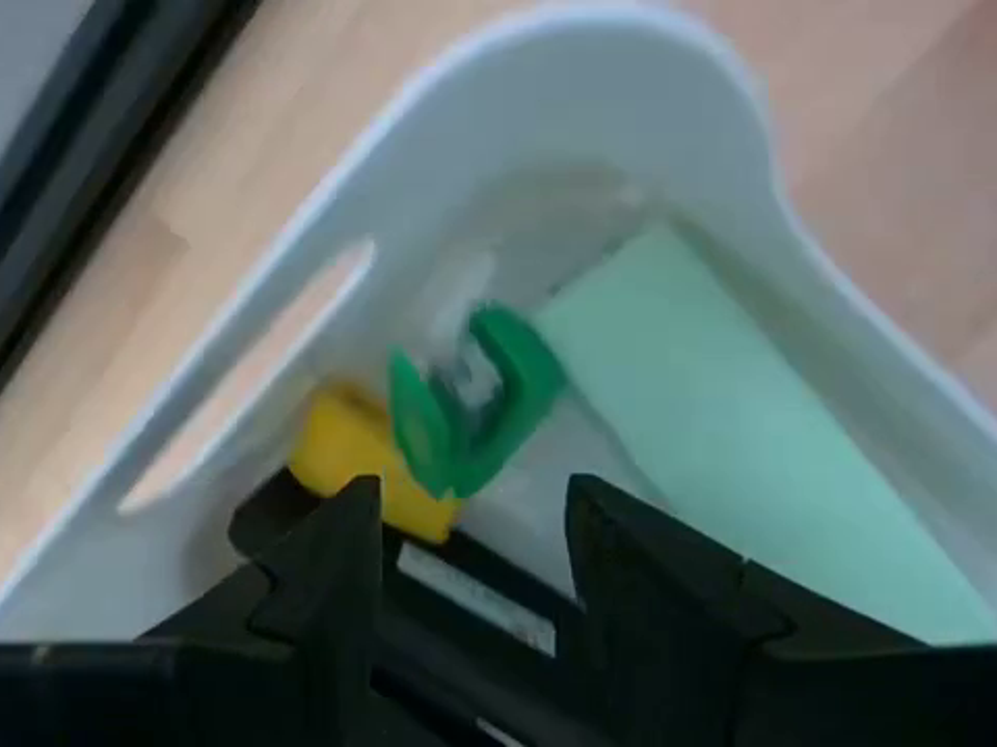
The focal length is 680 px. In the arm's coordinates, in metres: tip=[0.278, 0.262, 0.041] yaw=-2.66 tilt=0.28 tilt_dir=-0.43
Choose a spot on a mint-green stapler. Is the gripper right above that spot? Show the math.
Mint-green stapler: pixel (736, 434)
Going straight down, the gripper lands at: (476, 477)
Error right in the image ≈ 0.038 m
Error up in the image ≈ 0.013 m
Image right, in the arm's axes = (cos(yaw), sin(yaw)) = (cos(-2.66), sin(-2.66)) = (-0.886, -0.463)
Image up, in the arm's axes = (-sin(yaw), cos(yaw)) = (0.463, -0.886)
Move = error right × image right + error up × image up = 0.038 × (-0.886, -0.463) + 0.013 × (0.463, -0.886) = (-0.028, -0.029) m
New position = tip + move = (0.278, 0.262) + (-0.028, -0.029) = (0.250, 0.233) m
Distance to move = √((-0.028)² + (-0.029)²) = 0.040 m
Lined up (within 0.02 m)? 0.040 ≥ 0.02, so no
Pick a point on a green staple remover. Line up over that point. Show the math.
Green staple remover: pixel (464, 395)
Going straight down, the gripper lands at: (476, 477)
Error right in the image ≈ -0.004 m
Error up in the image ≈ 0.013 m
Image right, in the arm's axes = (cos(yaw), sin(yaw)) = (cos(-2.66), sin(-2.66)) = (-0.886, -0.463)
Image up, in the arm's axes = (-sin(yaw), cos(yaw)) = (0.463, -0.886)
Move = error right × image right + error up × image up = -0.004 × (-0.886, -0.463) + 0.013 × (0.463, -0.886) = (0.010, -0.010) m
New position = tip + move = (0.278, 0.262) + (0.010, -0.010) = (0.288, 0.252) m
Distance to move = √(0.010² + (-0.010)²) = 0.014 m
Lined up before moving (within 0.02 m)? 0.014 < 0.02, so yes
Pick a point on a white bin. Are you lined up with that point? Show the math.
White bin: pixel (611, 84)
Going straight down, the gripper lands at: (476, 477)
Error right in the image ≈ 0.018 m
Error up in the image ≈ 0.057 m
Image right, in the arm's axes = (cos(yaw), sin(yaw)) = (cos(-2.66), sin(-2.66)) = (-0.886, -0.463)
Image up, in the arm's axes = (-sin(yaw), cos(yaw)) = (0.463, -0.886)
Move = error right × image right + error up × image up = 0.018 × (-0.886, -0.463) + 0.057 × (0.463, -0.886) = (0.010, -0.059) m
New position = tip + move = (0.278, 0.262) + (0.010, -0.059) = (0.288, 0.203) m
Distance to move = √(0.010² + (-0.059)²) = 0.060 m
Lined up (within 0.02 m)? 0.060 ≥ 0.02, so no
